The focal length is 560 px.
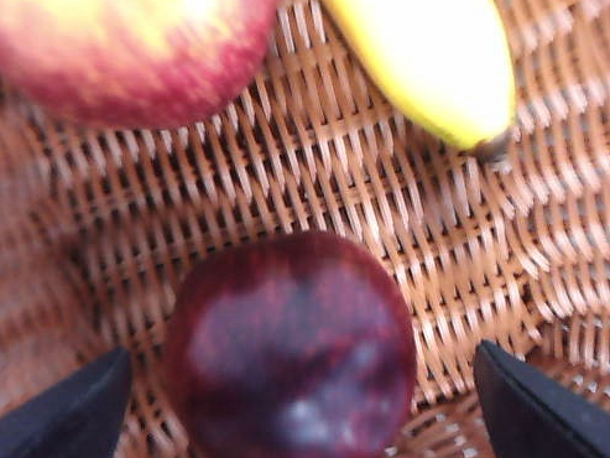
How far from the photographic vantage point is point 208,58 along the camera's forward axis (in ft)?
0.389

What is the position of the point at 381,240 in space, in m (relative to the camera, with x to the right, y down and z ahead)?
(0.025, 0.004, 0.180)

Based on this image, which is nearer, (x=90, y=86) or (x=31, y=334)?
(x=90, y=86)

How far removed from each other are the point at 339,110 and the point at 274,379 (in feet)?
0.315

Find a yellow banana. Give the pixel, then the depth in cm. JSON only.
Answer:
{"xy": [406, 26], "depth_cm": 13.8}

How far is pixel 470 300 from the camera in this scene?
18.2 cm

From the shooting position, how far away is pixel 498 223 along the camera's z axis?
0.181m

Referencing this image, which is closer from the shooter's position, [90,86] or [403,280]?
[90,86]

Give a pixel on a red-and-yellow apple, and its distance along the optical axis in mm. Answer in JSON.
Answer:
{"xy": [110, 14], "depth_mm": 107}

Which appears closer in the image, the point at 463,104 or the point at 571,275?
the point at 463,104

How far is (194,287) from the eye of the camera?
0.129 metres

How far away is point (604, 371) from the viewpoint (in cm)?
16.3

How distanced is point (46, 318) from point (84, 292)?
0.017 meters

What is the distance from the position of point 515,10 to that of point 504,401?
0.107 metres

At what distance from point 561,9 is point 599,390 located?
0.105 m

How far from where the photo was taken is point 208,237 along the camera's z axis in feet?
0.569

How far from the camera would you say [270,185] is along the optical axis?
177mm

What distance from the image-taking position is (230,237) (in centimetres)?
17.4

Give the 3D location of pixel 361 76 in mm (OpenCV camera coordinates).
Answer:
(18, -48, 177)
